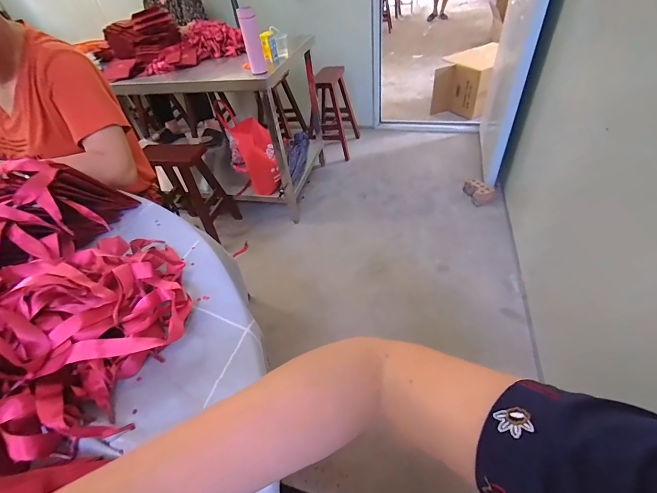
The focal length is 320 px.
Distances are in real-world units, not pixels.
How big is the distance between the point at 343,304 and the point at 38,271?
0.99m

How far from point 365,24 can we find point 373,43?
0.12 meters

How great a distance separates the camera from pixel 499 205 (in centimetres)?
172.6

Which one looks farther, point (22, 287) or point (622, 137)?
point (622, 137)

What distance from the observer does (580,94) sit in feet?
4.37

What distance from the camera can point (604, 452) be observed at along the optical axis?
0.14 metres

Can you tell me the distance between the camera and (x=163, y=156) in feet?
4.99

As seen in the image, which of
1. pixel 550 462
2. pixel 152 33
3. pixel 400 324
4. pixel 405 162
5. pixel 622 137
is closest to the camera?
pixel 550 462

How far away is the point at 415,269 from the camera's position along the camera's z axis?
5.042 ft

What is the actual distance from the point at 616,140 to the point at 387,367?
1014 mm

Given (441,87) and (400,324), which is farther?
(441,87)

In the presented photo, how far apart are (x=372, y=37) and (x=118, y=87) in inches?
59.63

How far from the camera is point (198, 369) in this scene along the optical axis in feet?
1.19

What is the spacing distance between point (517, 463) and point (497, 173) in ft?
6.28

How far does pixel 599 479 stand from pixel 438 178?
1.94 meters

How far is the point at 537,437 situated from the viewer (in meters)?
0.15

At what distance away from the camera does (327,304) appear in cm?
128.9

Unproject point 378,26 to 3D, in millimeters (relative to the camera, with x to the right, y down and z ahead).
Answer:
(318, -1386, 2032)

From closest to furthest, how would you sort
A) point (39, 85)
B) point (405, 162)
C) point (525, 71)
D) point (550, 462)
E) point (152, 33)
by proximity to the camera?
point (550, 462) < point (39, 85) < point (525, 71) < point (152, 33) < point (405, 162)

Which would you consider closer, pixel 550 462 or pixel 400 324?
pixel 550 462

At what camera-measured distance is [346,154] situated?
2.23 metres

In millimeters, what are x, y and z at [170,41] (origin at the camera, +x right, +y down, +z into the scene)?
(-784, -1018, 1607)

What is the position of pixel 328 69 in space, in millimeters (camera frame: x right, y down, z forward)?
(1, -1128, 2059)
